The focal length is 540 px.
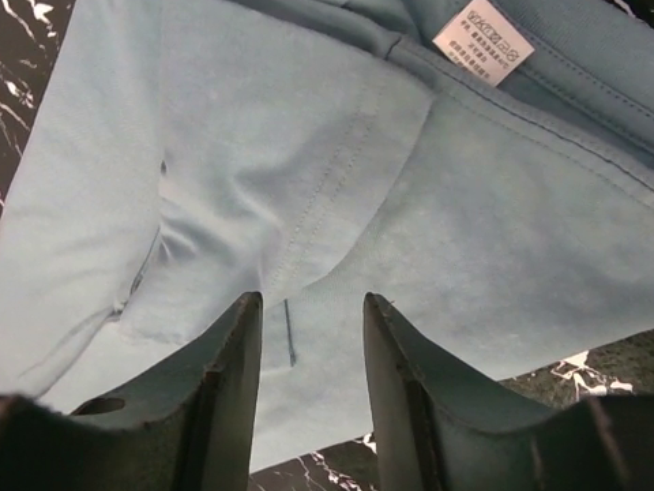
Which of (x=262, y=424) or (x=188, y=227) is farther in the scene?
(x=262, y=424)

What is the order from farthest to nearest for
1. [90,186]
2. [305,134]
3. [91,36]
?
[90,186]
[91,36]
[305,134]

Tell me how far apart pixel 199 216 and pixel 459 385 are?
7.34 inches

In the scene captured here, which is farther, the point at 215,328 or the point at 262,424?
the point at 262,424

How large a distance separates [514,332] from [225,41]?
0.160 metres

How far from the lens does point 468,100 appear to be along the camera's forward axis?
17.4 cm

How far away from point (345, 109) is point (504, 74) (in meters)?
0.055

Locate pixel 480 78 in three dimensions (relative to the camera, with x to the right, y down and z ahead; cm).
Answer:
(5.0, -5.4, 17.2)

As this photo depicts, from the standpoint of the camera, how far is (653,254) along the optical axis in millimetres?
174

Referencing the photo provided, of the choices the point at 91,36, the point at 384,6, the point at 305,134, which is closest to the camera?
the point at 384,6

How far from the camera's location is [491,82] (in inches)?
6.86

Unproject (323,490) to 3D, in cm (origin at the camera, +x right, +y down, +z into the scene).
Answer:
(-0.2, 16.2, 35.5)

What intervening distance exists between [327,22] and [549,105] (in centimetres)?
8.0

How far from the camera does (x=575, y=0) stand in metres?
0.157

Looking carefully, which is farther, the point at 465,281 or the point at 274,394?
the point at 274,394

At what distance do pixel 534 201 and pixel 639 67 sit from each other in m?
0.050

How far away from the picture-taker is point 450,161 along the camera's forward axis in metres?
0.188

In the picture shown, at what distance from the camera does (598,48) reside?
16.1 centimetres

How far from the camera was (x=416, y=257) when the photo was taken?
22.2 centimetres

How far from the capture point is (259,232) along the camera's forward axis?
23.7 centimetres

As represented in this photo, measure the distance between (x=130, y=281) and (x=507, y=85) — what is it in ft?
0.803

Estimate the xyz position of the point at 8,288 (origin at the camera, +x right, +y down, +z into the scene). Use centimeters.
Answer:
(-24.0, 3.2, 39.6)

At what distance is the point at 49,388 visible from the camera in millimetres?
443
